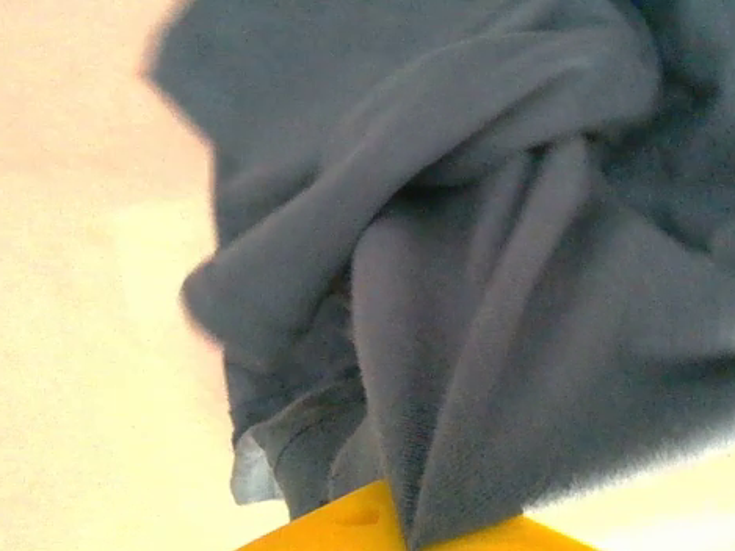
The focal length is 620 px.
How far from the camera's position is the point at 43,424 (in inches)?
10.41

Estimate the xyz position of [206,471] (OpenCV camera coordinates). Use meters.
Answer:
(-0.067, 0.082, 0.259)

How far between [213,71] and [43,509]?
195 millimetres

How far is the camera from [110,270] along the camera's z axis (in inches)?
10.38

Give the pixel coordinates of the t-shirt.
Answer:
[530, 226]

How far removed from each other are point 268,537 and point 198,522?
207mm

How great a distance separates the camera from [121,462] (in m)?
0.262

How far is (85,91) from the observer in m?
0.266

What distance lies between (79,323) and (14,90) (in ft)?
0.335

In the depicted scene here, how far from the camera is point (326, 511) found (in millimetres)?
80

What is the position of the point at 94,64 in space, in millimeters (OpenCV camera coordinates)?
(-114, -88, 266)

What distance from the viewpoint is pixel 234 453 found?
256 mm

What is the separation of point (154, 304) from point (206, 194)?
1.99 inches

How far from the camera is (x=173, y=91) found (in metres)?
0.260

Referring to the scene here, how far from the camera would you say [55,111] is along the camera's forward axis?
26.7 centimetres
